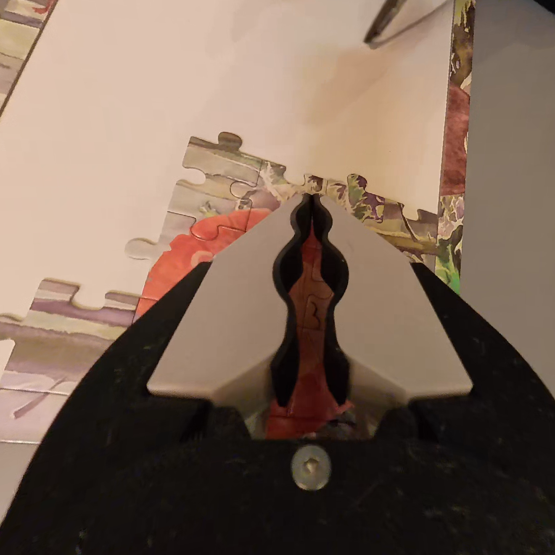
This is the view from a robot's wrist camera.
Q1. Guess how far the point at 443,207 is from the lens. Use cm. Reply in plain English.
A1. Its depth is about 16.7 cm.

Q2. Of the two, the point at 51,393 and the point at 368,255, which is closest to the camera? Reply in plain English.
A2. Looks like the point at 368,255.

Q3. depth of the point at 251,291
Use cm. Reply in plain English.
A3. Roughly 9.0 cm from the viewpoint.

